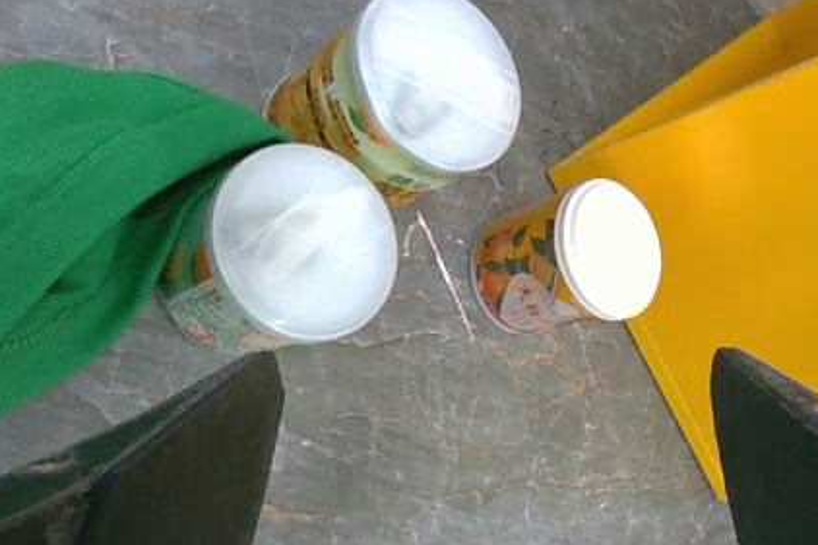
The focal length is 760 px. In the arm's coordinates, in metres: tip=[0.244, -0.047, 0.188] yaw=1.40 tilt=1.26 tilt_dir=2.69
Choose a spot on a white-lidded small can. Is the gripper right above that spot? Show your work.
White-lidded small can: pixel (411, 96)
Spot straight below the gripper: (179, 425)
Error right in the picture ≈ 0.043 m
Error up in the picture ≈ 0.116 m
Picture right, in the arm's axes = (cos(yaw), sin(yaw)) = (cos(1.40), sin(1.40)) = (0.170, 0.985)
Picture up, in the arm's axes = (-sin(yaw), cos(yaw)) = (-0.985, 0.170)
Move = error right * picture right + error up * picture up = 0.043 * (0.170, 0.985) + 0.116 * (-0.985, 0.170) = (-0.107, 0.062) m
New position = tip + move = (0.244, -0.047) + (-0.107, 0.062) = (0.137, 0.015) m
Distance to move = sqrt((-0.107)^2 + 0.062^2) = 0.124 m
Lined up (within 0.02 m)? 0.124 >= 0.02, so no
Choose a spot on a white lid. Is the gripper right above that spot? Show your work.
White lid: pixel (301, 227)
Spot straight below the gripper: (179, 425)
Error right in the picture ≈ 0.010 m
Error up in the picture ≈ 0.062 m
Picture right, in the arm's axes = (cos(yaw), sin(yaw)) = (cos(1.40), sin(1.40)) = (0.170, 0.985)
Picture up, in the arm's axes = (-sin(yaw), cos(yaw)) = (-0.985, 0.170)
Move = error right * picture right + error up * picture up = 0.010 * (0.170, 0.985) + 0.062 * (-0.985, 0.170) = (-0.059, 0.020) m
New position = tip + move = (0.244, -0.047) + (-0.059, 0.020) = (0.185, -0.027) m
Distance to move = sqrt((-0.059)^2 + 0.020^2) = 0.062 m
Lined up (within 0.02 m)? 0.062 >= 0.02, so no
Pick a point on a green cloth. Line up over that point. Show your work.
Green cloth: pixel (24, 227)
Spot straight below the gripper: (179, 425)
Error right in the picture ≈ -0.065 m
Error up in the picture ≈ 0.053 m
Picture right, in the arm's axes = (cos(yaw), sin(yaw)) = (cos(1.40), sin(1.40)) = (0.170, 0.985)
Picture up, in the arm's axes = (-sin(yaw), cos(yaw)) = (-0.985, 0.170)
Move = error right * picture right + error up * picture up = -0.065 * (0.170, 0.985) + 0.053 * (-0.985, 0.170) = (-0.063, -0.055) m
New position = tip + move = (0.244, -0.047) + (-0.063, -0.055) = (0.181, -0.102) m
Distance to move = sqrt((-0.063)^2 + (-0.055)^2) = 0.084 m
Lined up before the move (within 0.02 m)? 0.084 >= 0.02, so no
